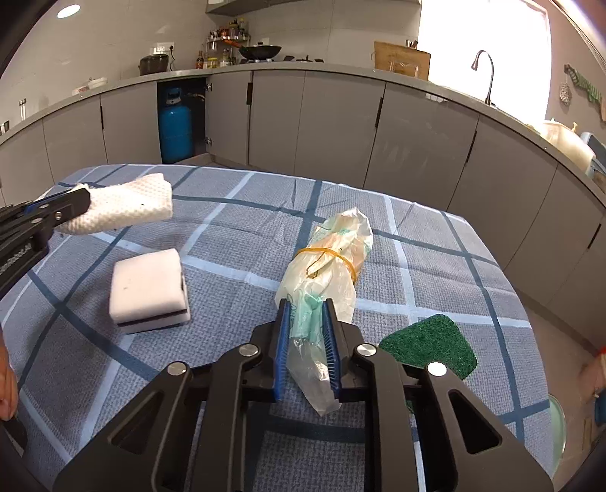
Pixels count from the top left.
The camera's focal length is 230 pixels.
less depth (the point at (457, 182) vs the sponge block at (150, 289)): the sponge block at (150, 289)
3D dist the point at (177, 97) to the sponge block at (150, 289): 183.5cm
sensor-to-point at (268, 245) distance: 22.0cm
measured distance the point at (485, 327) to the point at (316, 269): 18.2cm
